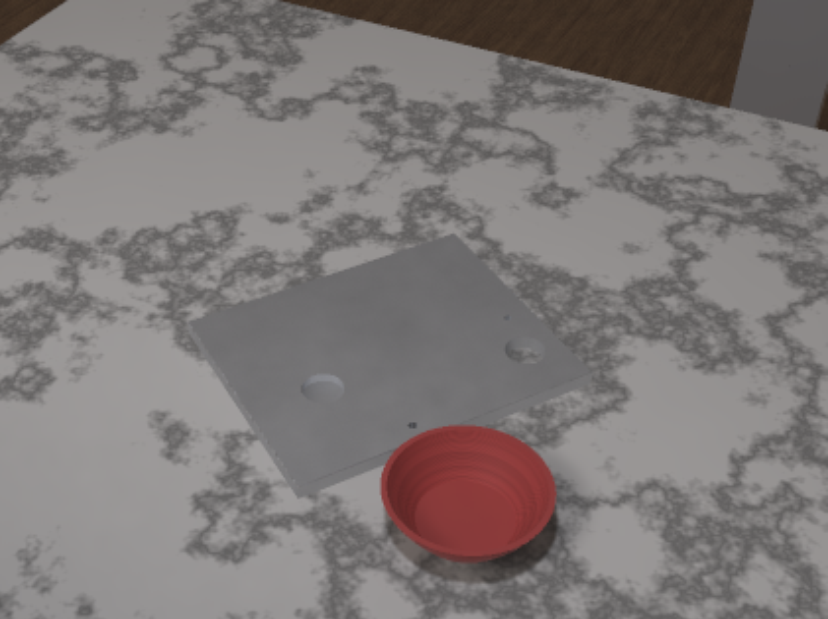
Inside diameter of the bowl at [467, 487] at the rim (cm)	7.6 cm
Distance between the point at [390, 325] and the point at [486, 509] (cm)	13.8 cm
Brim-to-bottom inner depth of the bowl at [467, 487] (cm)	2.2 cm
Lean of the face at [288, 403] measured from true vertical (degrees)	90°
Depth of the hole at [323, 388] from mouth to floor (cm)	0.5 cm
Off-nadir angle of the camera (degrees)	50°
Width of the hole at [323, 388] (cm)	2.3 cm
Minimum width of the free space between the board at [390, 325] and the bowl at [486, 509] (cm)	1.8 cm
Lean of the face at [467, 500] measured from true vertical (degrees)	90°
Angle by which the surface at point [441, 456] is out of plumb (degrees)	33°
